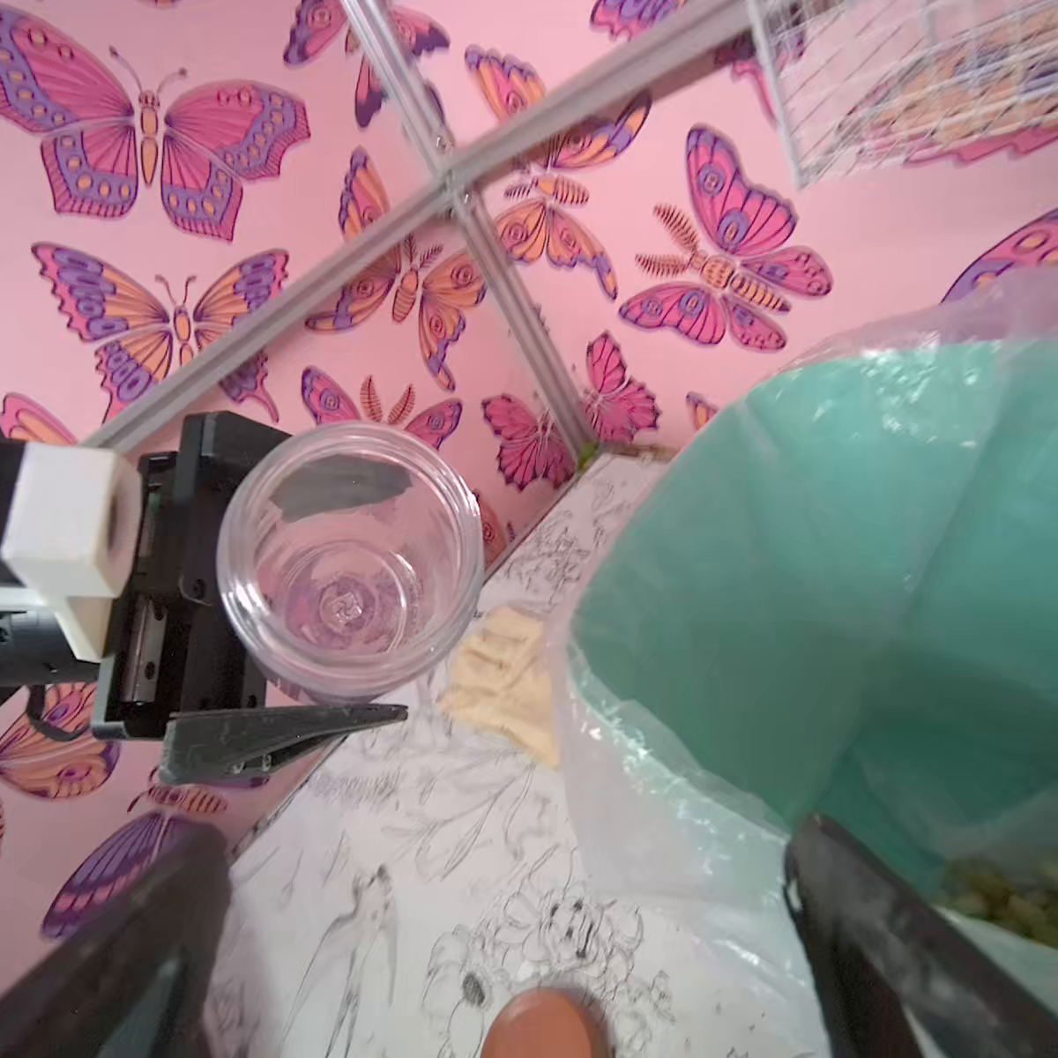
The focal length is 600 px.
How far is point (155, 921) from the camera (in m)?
0.08
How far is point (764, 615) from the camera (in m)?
0.34
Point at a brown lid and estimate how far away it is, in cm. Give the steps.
Location: (560, 1019)
Edge pixels: (493, 1023), (596, 1023)
Size in the image = 596 - 493 = 103 px
Physical size: about 6.8 cm
Distance from the camera = focal length * physical size / size in the image = 600 * 6.8 / 103 = 39.6 cm
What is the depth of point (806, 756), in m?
0.38
